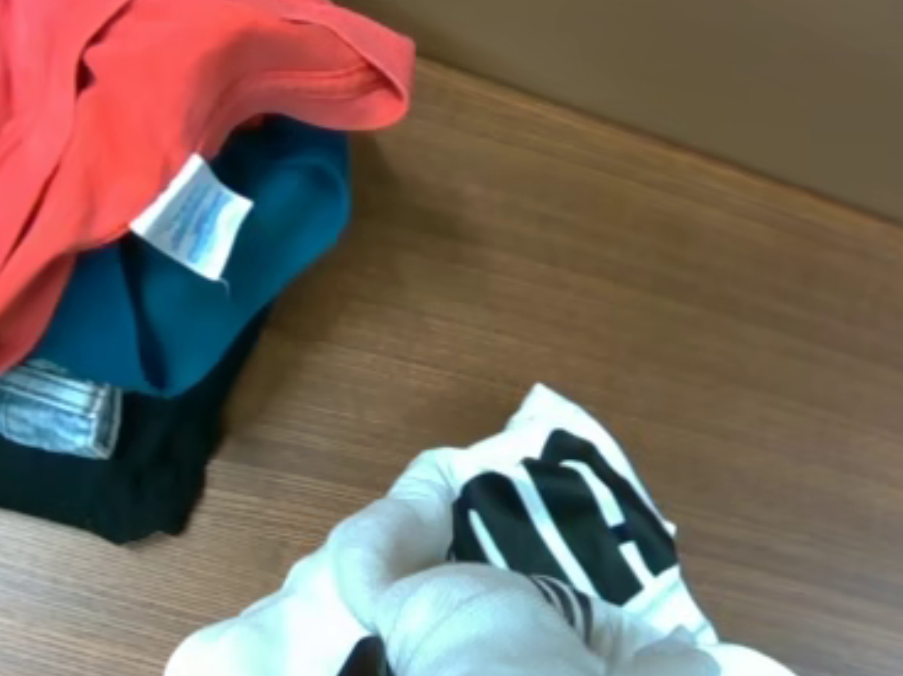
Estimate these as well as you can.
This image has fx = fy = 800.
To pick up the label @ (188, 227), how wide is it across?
about 3.3 cm

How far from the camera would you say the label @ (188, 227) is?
about 28.6 cm

